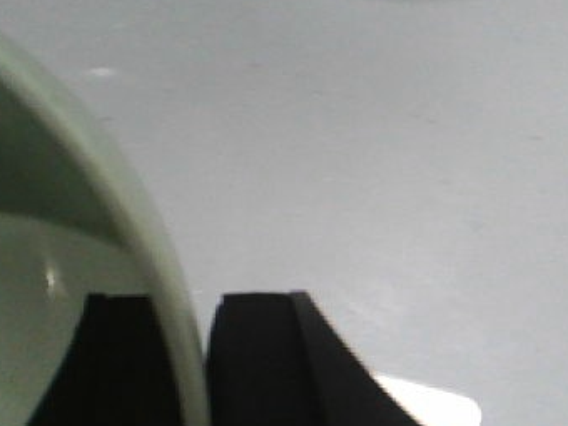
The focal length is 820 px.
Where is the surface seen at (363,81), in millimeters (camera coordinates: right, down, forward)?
(22, -37, 234)

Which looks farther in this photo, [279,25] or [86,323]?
[279,25]

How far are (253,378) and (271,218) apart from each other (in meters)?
0.140

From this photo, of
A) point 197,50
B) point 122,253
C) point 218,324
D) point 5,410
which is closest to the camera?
point 218,324

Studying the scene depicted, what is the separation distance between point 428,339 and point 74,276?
0.121 meters

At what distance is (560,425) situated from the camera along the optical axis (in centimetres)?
24.6

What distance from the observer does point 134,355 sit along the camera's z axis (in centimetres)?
9.9

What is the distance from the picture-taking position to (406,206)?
238mm

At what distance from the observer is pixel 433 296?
0.792ft

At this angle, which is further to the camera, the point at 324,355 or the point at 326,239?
the point at 326,239

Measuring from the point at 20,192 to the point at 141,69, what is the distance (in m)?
0.089

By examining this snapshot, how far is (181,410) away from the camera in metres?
0.089

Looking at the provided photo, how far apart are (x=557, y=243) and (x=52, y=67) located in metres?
0.150

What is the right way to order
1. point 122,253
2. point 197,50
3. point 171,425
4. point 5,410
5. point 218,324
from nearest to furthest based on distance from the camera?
point 171,425 < point 218,324 < point 5,410 < point 122,253 < point 197,50

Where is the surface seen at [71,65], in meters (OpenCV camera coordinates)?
(-0.061, -0.042, 0.230)

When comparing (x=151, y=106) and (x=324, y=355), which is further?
(x=151, y=106)

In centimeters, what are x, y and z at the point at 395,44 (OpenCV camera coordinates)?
(3.1, -4.7, 23.4)

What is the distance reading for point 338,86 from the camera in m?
0.234

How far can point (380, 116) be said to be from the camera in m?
0.235

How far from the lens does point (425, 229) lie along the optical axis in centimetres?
23.9

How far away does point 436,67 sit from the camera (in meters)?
0.235

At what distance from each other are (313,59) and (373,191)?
41 mm

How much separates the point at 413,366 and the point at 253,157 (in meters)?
0.074
